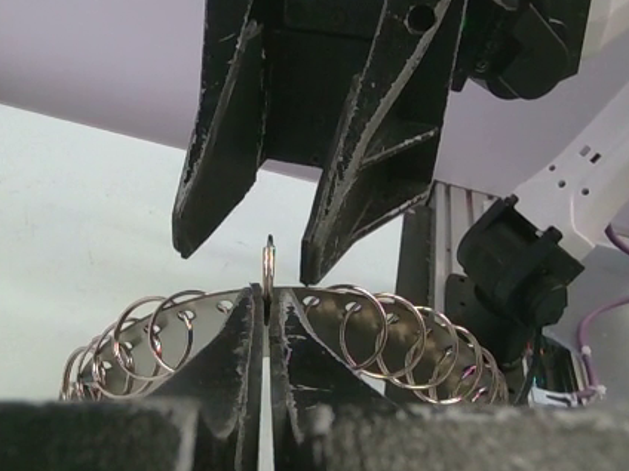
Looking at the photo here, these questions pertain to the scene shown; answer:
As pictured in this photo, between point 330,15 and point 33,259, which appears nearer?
point 330,15

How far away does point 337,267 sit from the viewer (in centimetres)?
62.8

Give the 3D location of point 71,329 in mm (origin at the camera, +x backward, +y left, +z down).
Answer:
(-486, 209, 81)

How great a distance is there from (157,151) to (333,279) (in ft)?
1.01

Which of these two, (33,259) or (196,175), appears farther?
(33,259)

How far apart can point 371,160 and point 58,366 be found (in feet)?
1.24

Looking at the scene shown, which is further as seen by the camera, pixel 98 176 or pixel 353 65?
pixel 98 176

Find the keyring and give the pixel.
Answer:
(387, 329)

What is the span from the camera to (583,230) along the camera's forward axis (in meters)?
0.45

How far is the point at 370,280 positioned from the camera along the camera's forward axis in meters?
0.62

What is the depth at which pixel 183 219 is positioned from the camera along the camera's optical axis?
6.33 inches

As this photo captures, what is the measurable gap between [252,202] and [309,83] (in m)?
0.49

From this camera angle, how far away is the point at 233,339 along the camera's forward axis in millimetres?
103

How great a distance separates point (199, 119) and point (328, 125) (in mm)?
60

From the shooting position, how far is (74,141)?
2.406 feet

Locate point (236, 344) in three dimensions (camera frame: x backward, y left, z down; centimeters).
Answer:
(-10.0, 1.4, 1.9)

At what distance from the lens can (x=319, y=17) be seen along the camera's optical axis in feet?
0.65

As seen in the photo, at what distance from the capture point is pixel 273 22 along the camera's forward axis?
198 millimetres
